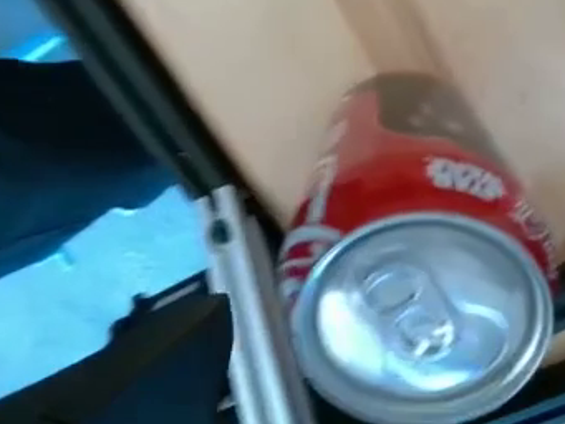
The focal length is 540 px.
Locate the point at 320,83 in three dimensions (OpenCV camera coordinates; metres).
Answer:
(0.016, -0.051, 0.216)

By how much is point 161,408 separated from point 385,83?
5.84 inches

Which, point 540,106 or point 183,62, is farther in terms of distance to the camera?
point 183,62

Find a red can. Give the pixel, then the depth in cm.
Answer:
(416,317), 10.9 cm

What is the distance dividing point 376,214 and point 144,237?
3.262 ft

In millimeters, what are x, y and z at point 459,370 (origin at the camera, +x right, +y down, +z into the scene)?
(39, 35, 113)

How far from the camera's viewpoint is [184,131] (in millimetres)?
233

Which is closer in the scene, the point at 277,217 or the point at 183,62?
the point at 183,62

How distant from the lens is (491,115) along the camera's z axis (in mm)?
207

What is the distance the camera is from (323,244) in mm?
110

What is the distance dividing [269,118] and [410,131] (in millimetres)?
102

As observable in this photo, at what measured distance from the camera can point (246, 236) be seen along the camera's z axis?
230 millimetres

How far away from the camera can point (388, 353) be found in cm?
11.4

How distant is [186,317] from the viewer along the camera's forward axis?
92 mm

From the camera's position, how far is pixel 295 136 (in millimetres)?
229

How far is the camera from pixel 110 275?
1.117 meters
